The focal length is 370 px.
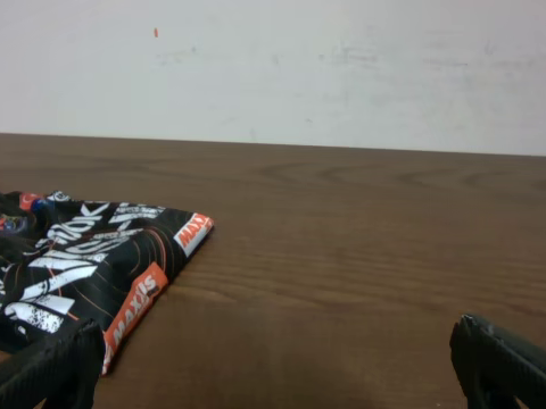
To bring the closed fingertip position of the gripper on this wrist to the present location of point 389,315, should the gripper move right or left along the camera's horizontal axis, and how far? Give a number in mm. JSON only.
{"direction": "right", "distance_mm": 99}

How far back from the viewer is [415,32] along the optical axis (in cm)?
51.1

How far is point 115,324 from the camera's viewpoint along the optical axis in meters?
0.265

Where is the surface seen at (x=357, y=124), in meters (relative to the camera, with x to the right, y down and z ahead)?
(0.135, -0.127, 0.584)

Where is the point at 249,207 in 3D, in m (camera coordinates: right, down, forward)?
(-0.028, 0.004, 0.451)

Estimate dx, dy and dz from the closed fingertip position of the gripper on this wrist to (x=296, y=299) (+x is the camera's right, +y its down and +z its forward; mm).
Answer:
(20, 50, 230)

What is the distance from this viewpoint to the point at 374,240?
15.73 inches

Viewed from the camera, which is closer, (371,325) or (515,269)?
(371,325)

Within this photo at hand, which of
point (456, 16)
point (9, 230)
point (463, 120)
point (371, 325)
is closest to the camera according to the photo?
point (371, 325)

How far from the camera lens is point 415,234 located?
1.342 feet

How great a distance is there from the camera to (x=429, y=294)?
33.2 cm

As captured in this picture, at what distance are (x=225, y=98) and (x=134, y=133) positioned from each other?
0.170m

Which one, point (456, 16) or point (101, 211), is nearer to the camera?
point (101, 211)

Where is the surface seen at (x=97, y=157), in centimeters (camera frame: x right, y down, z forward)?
(-26.5, -7.1, 56.0)

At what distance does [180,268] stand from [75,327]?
0.871 ft

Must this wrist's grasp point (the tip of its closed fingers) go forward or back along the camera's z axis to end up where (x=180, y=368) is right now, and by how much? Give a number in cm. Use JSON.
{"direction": "forward", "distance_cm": 17.1}

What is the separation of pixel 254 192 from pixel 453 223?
0.245m

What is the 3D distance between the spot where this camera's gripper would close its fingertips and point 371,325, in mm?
231

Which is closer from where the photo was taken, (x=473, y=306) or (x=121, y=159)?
(x=473, y=306)

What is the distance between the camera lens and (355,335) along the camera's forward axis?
29.3 cm

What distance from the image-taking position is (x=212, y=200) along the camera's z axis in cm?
46.2

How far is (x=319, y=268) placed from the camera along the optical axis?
0.359m

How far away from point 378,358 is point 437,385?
0.142 ft

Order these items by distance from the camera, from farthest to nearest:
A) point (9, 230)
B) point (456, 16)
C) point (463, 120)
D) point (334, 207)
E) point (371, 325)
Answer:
point (463, 120), point (456, 16), point (334, 207), point (9, 230), point (371, 325)

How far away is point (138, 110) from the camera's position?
23.62 inches

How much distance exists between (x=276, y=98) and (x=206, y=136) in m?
0.134

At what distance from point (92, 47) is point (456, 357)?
0.624m
